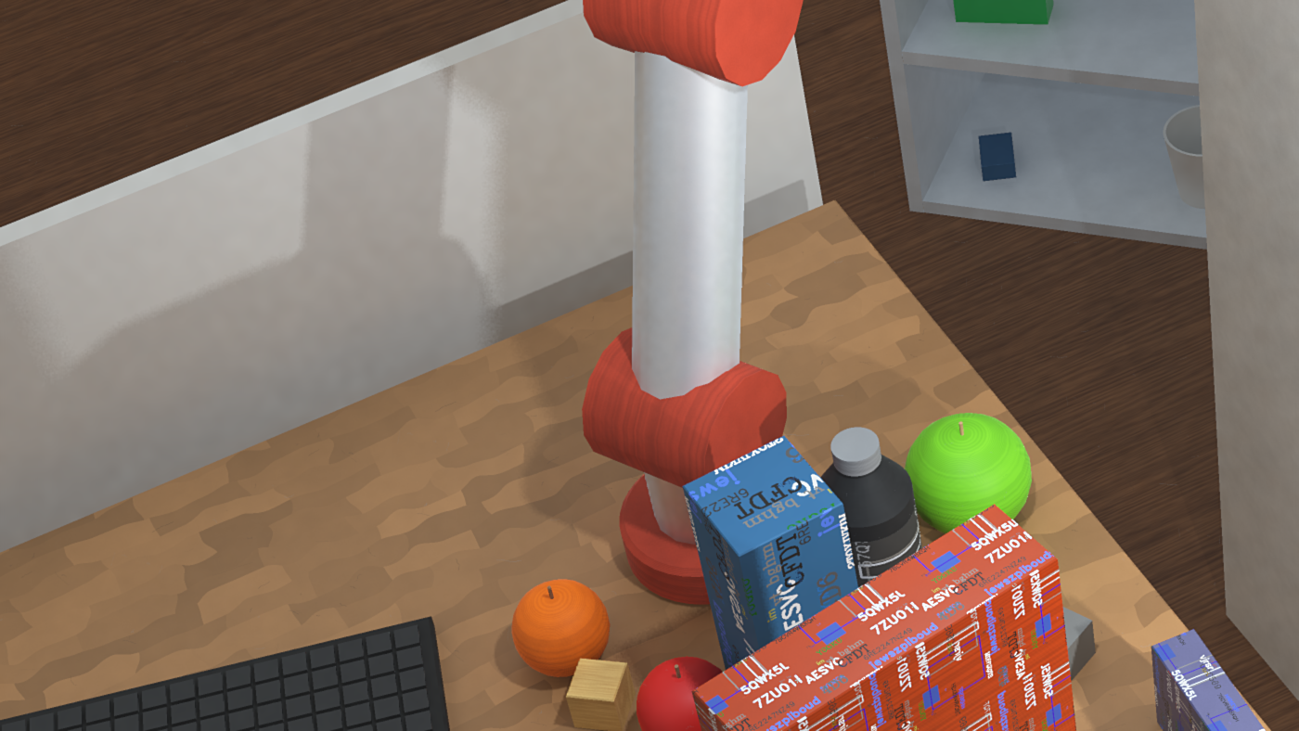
Which is closest to the camera between point [888, 657] and the block near [600, 695]?
point [888, 657]
Work out how much farther point [888, 513] lies from the camera than point [1069, 678] does. [m]
0.27 metres
Would you say point [906, 37] is behind point [816, 463], depth-wise, from the camera's view?
yes
How far is point [1191, 665] from where the picture was taken, in m?
1.69 metres
